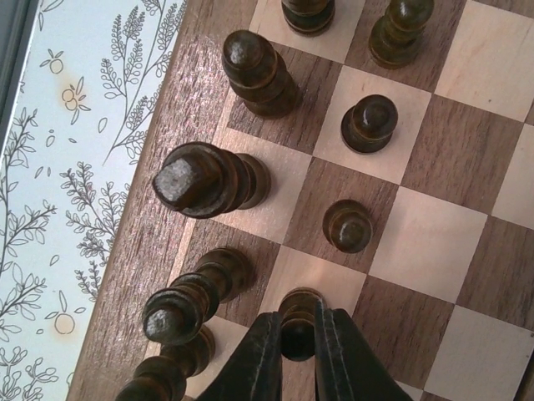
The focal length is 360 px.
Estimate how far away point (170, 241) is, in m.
0.12
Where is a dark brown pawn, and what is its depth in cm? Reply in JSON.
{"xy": [370, 120], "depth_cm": 8.9}
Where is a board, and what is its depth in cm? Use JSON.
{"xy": [486, 187], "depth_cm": 11.3}
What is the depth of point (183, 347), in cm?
10.9
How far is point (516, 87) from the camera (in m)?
0.11
